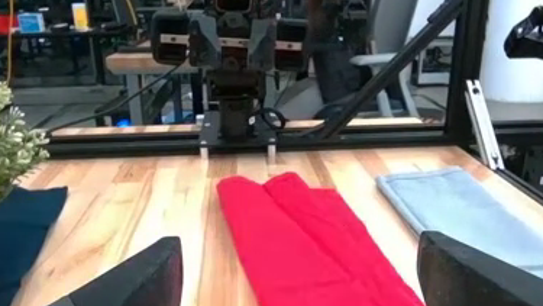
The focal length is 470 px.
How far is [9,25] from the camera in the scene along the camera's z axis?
379.8 cm

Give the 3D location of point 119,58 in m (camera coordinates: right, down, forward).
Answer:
(-0.649, -0.398, 1.988)

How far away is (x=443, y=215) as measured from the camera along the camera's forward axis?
21.00 inches

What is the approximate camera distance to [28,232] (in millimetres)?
491

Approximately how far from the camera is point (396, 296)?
0.394 meters

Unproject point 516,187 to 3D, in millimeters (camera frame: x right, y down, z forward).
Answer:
(324, 47, 630)

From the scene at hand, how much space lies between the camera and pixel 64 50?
13.346 ft

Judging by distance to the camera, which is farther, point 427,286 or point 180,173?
point 180,173

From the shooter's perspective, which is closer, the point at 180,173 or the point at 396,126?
the point at 180,173

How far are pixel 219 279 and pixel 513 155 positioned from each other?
0.613 meters

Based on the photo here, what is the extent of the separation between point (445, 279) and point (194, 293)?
0.346 meters

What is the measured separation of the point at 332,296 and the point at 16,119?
307mm

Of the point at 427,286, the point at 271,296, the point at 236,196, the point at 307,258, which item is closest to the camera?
the point at 427,286

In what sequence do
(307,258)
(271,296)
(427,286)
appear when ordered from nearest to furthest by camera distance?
(427,286) < (271,296) < (307,258)

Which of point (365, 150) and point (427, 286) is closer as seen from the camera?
point (427, 286)

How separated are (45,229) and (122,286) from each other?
0.490 metres

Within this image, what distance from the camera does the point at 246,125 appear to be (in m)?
0.760

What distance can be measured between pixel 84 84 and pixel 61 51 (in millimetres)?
338

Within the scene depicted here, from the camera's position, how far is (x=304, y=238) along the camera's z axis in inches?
19.11

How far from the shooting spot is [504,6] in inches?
177.18

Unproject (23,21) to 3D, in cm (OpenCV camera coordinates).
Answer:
(-205.3, -108.8, 383.4)

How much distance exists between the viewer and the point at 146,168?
70.0cm

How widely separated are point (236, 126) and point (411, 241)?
0.359m
